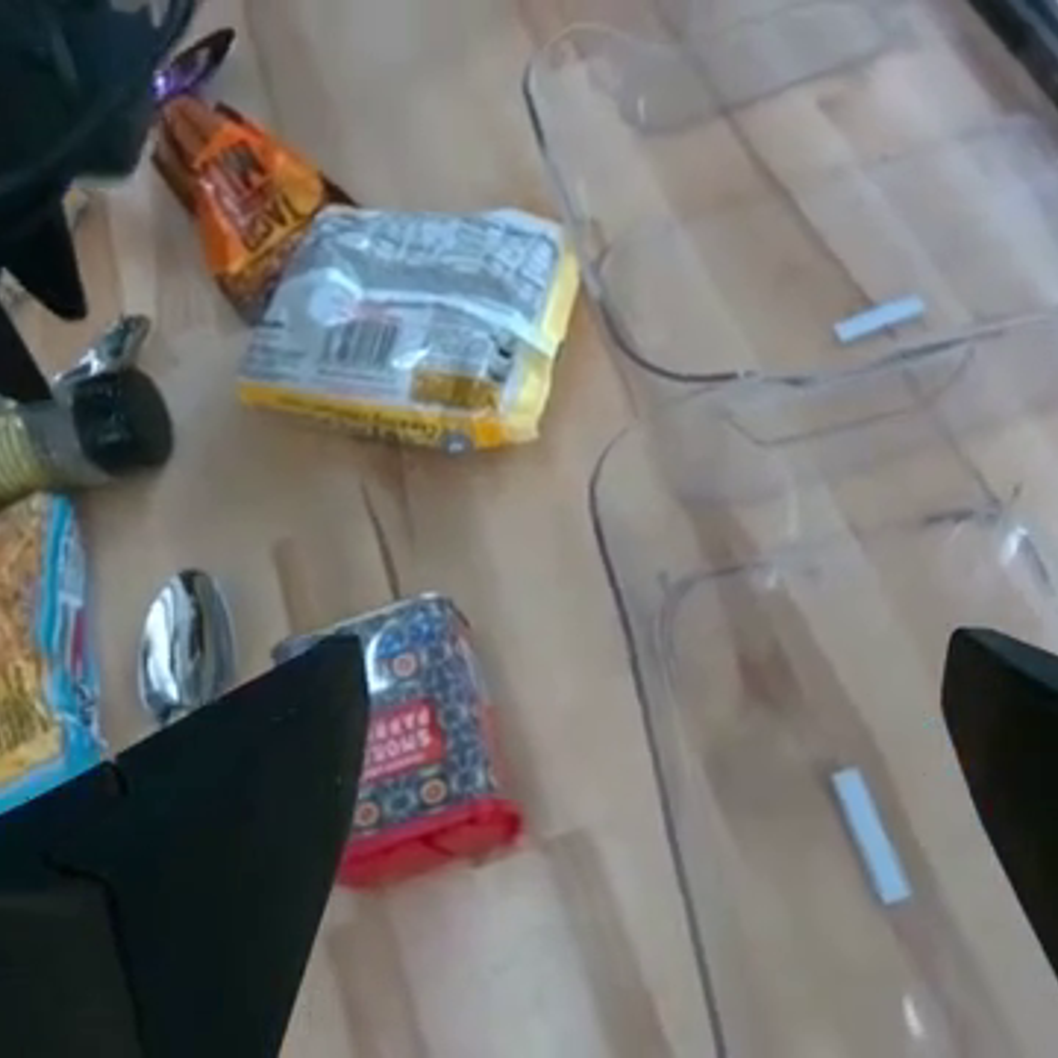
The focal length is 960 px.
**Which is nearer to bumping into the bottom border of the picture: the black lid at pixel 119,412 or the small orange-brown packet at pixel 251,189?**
the black lid

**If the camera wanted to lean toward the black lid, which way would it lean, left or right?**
left

